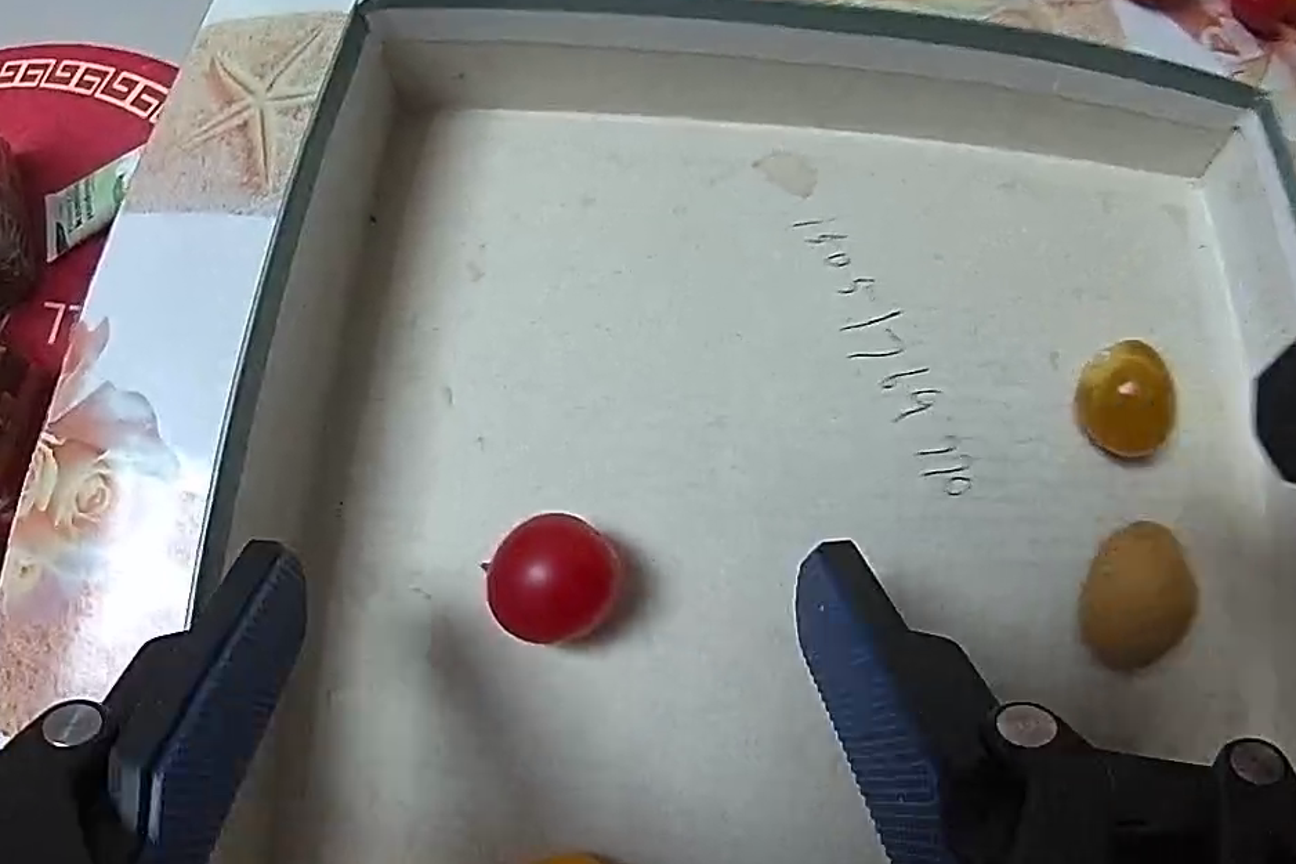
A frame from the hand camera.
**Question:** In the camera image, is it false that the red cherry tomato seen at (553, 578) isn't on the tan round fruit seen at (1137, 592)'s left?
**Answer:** Yes

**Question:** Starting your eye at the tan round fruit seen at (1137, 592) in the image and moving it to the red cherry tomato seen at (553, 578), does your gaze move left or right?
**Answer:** Left

